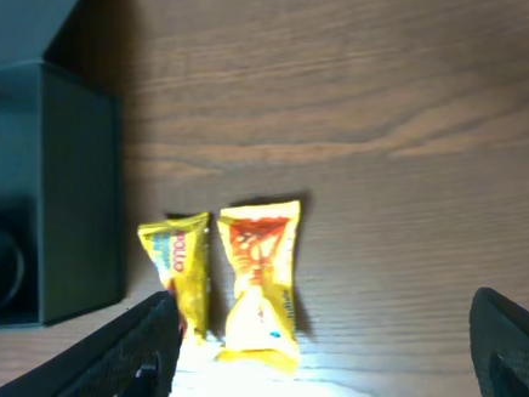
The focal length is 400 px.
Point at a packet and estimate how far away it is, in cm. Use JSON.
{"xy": [256, 227], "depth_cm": 29.5}
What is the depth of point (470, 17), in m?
0.314
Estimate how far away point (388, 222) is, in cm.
30.5
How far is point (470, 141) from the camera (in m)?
0.303
